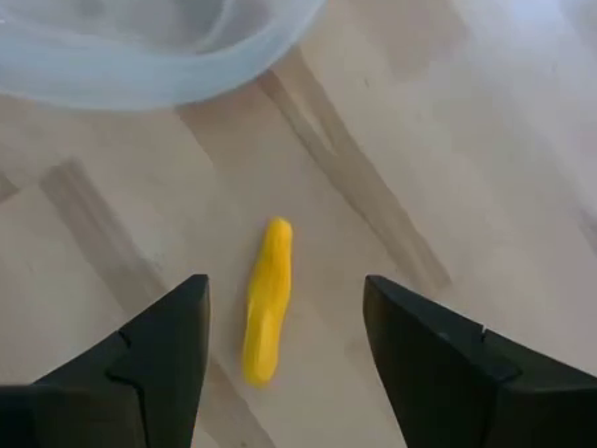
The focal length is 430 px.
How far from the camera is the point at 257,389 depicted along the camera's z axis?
0.583 ft

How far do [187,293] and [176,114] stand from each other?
4.22 inches

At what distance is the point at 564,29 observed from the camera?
215 millimetres

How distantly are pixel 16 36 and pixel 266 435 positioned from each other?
0.19 meters

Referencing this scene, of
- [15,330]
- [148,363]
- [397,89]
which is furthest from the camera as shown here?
[397,89]

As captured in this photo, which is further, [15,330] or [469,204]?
[469,204]

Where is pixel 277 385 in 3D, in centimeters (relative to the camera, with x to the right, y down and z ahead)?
(-0.9, 6.7, 17.9)

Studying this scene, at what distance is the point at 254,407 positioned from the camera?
6.97 inches

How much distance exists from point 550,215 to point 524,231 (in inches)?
0.58

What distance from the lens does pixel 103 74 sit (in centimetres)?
17.2

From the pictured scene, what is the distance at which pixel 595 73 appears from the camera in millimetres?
216

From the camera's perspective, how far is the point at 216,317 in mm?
176

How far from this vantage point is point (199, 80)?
180 mm

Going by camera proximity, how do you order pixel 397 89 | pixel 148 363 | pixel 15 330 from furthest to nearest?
pixel 397 89 → pixel 15 330 → pixel 148 363

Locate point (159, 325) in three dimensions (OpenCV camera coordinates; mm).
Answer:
(-25, 18, 77)

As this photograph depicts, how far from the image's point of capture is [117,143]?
0.17m

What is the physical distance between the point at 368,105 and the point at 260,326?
0.11 metres

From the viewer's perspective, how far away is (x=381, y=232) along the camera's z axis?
0.19 meters

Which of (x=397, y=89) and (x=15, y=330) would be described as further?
(x=397, y=89)

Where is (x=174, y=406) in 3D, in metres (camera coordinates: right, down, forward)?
(-0.022, 0.032, 0.074)

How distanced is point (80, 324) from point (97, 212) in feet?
0.15

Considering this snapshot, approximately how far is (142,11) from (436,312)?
6.60 inches

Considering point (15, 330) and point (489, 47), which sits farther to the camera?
point (489, 47)
